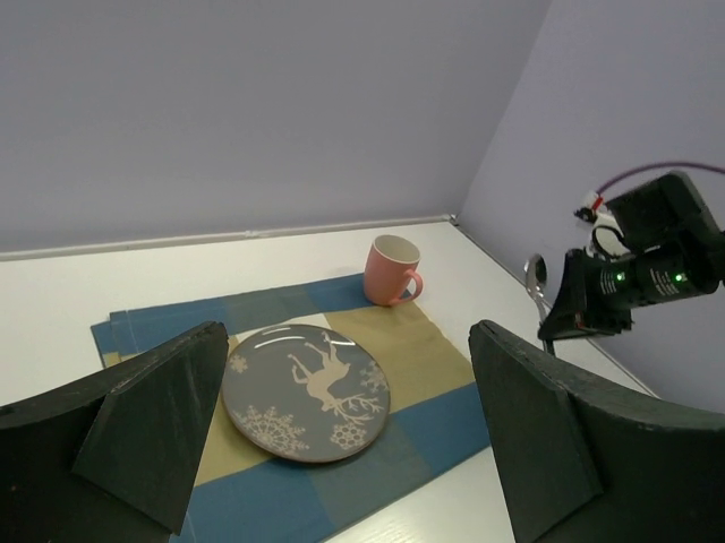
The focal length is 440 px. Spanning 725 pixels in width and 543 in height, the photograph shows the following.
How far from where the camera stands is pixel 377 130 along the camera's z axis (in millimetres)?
852

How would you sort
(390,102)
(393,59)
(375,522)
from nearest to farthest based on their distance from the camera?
(375,522)
(393,59)
(390,102)

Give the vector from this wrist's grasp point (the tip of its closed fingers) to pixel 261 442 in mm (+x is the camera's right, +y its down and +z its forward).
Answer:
(-108, 163, 331)

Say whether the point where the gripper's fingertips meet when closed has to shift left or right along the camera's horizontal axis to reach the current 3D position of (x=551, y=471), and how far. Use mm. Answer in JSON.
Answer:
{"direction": "right", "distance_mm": 43}

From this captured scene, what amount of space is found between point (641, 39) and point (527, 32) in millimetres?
217

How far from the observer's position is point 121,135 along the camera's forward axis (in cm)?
62.6

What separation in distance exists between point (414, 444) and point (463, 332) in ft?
0.856

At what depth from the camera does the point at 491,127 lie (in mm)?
1005

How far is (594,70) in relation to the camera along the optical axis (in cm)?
81.6

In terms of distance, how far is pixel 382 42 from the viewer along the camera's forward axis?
737mm

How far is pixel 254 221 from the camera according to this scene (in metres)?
0.838

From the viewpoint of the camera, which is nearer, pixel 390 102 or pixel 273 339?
pixel 273 339

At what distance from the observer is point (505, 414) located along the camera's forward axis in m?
0.115

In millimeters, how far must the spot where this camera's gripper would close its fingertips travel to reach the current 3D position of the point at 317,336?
496

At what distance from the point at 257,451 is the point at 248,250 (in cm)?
39.1

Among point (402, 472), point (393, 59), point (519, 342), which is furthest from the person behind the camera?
point (393, 59)

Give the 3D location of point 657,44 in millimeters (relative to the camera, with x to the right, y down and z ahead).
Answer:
(482, -386, 725)

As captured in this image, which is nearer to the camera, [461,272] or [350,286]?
[350,286]

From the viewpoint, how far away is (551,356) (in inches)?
4.17

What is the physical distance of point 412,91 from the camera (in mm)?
832

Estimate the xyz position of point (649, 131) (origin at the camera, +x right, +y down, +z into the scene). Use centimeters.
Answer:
(48.8, -25.2, 75.4)

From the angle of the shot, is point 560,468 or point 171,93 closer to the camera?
point 560,468

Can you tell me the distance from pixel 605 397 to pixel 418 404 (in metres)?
0.543

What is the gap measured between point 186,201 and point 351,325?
34.9cm

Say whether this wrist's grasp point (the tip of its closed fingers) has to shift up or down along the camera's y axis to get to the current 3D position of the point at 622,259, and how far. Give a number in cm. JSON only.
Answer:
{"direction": "up", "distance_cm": 3.6}

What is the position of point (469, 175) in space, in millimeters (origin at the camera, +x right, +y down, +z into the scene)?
(252, -248, 1075)

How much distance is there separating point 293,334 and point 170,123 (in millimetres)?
361
